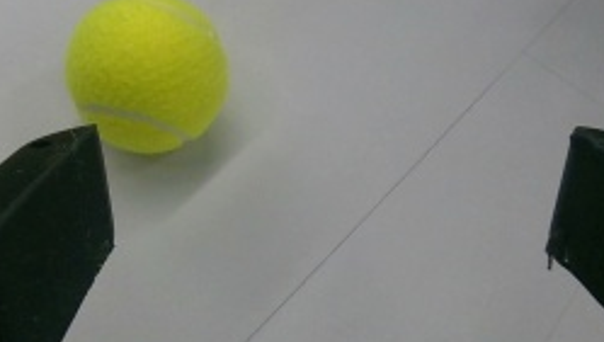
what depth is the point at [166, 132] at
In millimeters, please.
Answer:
210 mm
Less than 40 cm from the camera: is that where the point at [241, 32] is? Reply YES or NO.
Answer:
YES
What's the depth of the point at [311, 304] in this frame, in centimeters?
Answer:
21.4 cm
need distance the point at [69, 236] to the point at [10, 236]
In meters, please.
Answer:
0.015 m
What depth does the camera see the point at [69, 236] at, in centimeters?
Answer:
8.4 cm
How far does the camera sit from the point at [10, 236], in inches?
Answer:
2.7 in
